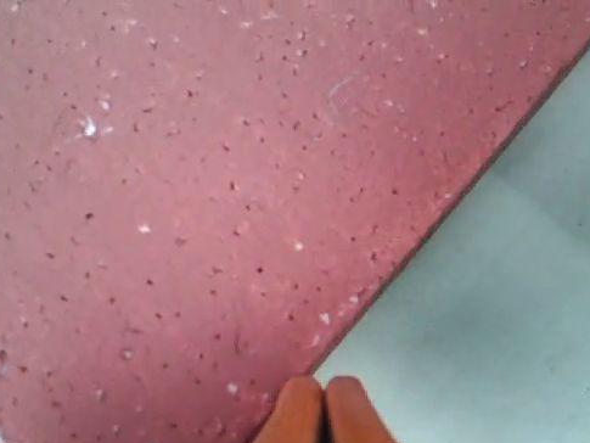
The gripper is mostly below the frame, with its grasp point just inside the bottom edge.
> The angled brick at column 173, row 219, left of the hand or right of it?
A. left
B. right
A
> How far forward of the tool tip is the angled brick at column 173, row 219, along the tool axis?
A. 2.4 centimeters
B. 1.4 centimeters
A
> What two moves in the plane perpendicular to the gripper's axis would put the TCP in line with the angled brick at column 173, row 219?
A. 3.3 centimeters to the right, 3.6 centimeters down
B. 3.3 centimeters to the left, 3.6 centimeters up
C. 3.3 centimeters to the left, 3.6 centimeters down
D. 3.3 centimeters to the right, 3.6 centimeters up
B
